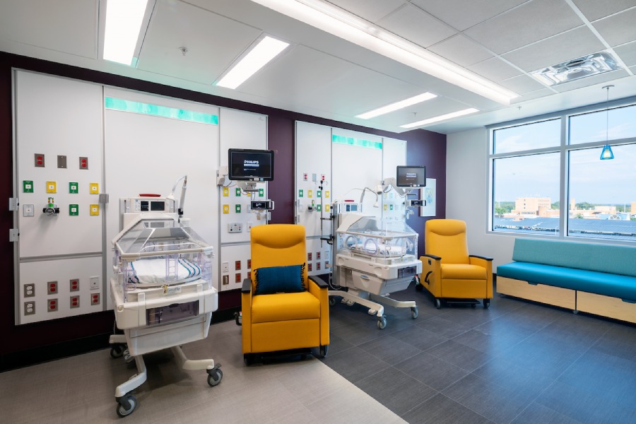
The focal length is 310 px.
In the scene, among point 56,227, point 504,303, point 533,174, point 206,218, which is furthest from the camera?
point 533,174

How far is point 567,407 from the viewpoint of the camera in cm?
218

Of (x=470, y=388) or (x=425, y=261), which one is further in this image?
(x=425, y=261)

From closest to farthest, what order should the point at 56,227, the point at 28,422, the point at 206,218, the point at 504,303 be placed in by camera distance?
the point at 28,422 → the point at 56,227 → the point at 206,218 → the point at 504,303

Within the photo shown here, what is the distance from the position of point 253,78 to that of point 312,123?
1.53 meters

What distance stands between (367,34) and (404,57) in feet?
1.66

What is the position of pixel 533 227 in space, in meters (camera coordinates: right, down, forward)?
(3.83, 0.27, 5.42)

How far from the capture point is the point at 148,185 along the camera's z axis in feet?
11.1

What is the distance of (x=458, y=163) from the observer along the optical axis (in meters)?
6.41

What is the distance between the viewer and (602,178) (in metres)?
4.68

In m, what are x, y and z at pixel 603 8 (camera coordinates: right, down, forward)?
(2.18, -1.55, 2.34)

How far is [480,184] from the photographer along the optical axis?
19.8 ft

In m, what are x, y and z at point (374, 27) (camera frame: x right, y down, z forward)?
(0.49, -1.59, 2.63)

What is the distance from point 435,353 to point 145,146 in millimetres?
3710

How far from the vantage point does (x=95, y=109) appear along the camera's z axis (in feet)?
10.2

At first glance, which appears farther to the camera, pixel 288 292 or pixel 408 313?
pixel 408 313

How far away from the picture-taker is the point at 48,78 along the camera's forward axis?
289 centimetres

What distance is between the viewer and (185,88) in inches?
142

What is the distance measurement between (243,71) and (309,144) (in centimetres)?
170

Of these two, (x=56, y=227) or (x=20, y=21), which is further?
(x=56, y=227)

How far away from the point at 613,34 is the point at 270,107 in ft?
11.9

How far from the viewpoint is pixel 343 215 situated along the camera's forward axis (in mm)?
4406

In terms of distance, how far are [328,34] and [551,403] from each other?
3.24 m
